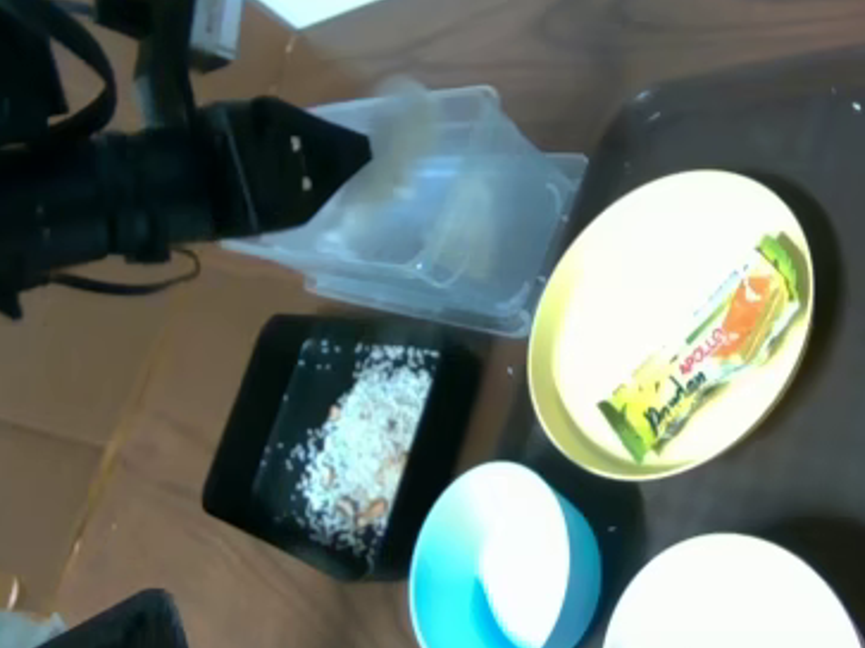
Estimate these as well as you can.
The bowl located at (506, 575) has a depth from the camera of 0.46 m.
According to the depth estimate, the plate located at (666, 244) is 0.47 m from the camera.
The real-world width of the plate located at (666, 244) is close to 0.18 m.
